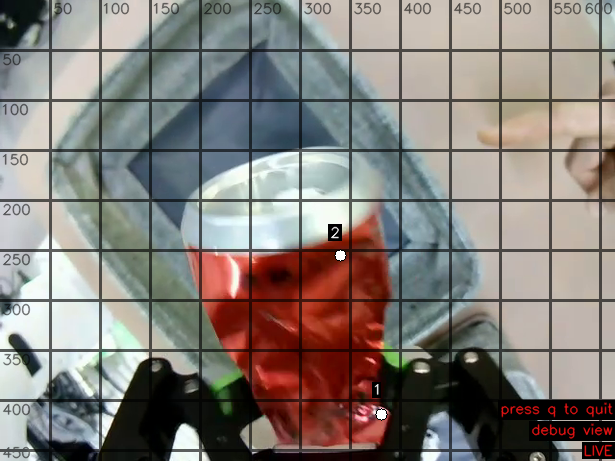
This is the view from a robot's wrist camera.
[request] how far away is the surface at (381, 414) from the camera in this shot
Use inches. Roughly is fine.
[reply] Around 4 inches.
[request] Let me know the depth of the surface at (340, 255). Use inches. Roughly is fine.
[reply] Depth: 3 inches.
